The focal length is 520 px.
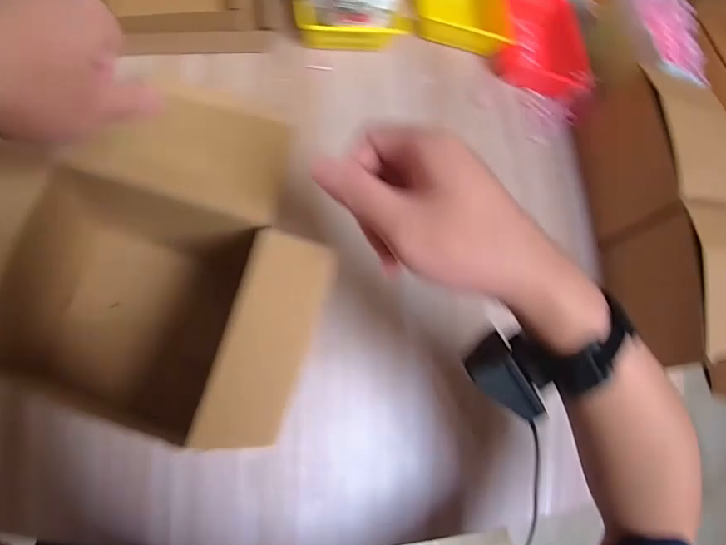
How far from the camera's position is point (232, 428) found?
0.28 meters

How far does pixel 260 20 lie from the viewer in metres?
0.50

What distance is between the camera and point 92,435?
38.2 cm

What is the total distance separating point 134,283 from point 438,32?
0.46 metres

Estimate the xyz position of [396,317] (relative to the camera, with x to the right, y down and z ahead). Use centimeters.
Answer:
(3.3, 4.2, 49.0)

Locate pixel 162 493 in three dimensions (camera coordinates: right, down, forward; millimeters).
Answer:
(-160, 197, 395)

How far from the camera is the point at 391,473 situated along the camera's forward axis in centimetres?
45.6

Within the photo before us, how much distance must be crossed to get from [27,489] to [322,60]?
1.730 feet

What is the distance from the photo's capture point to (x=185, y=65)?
1.601ft

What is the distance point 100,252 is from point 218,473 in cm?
22.4

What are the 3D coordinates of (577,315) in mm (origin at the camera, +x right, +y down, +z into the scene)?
(113, 23, 251)

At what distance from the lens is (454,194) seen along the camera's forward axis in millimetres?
255

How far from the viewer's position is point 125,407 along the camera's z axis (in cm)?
39.5

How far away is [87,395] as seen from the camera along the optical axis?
386 mm

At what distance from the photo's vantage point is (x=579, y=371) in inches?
10.49

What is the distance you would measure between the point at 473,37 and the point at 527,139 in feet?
0.45
